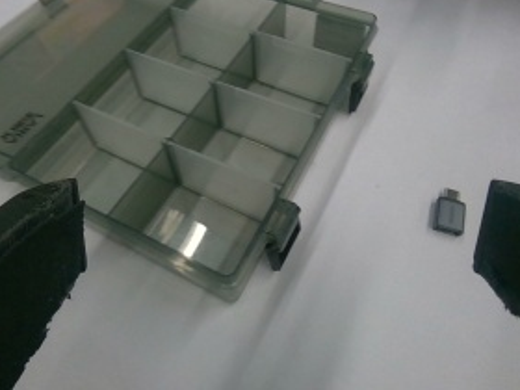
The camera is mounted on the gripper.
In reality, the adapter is 1.7 centimetres wide.
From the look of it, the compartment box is 26.7 centimetres from the camera.
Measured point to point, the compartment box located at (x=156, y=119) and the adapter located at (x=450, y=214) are 18.5 centimetres apart.
